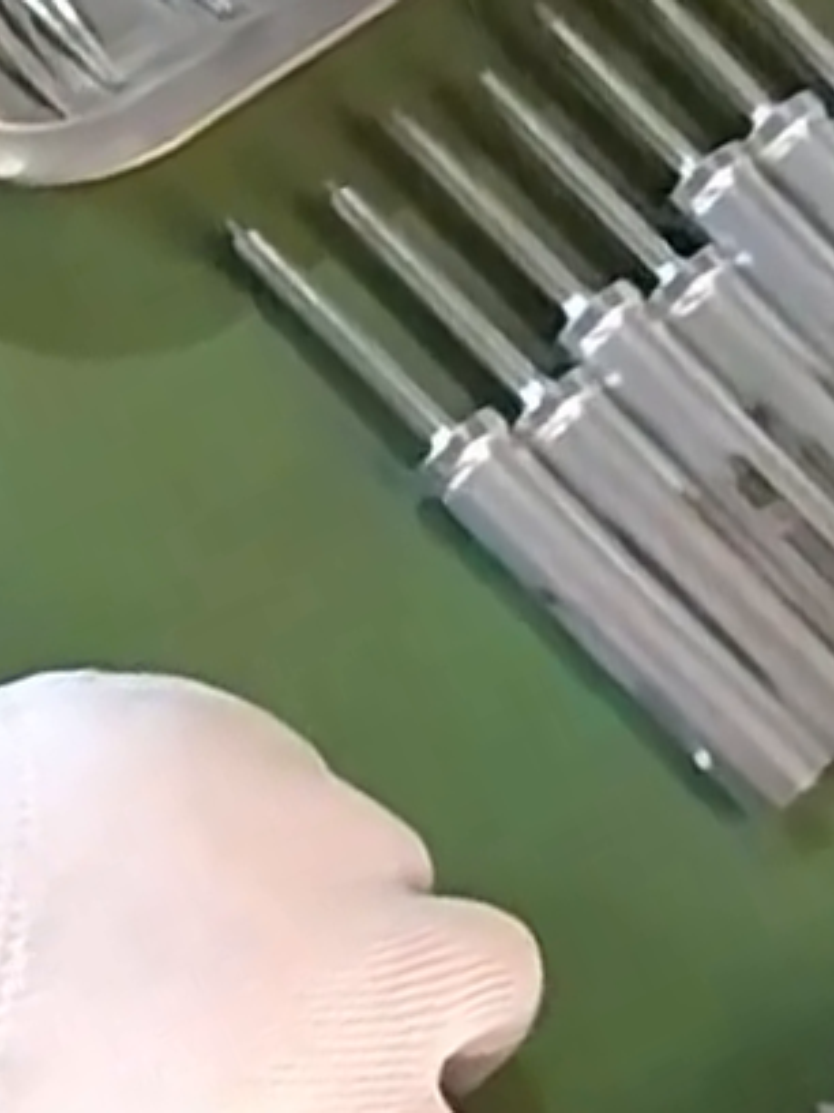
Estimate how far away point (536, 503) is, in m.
0.32
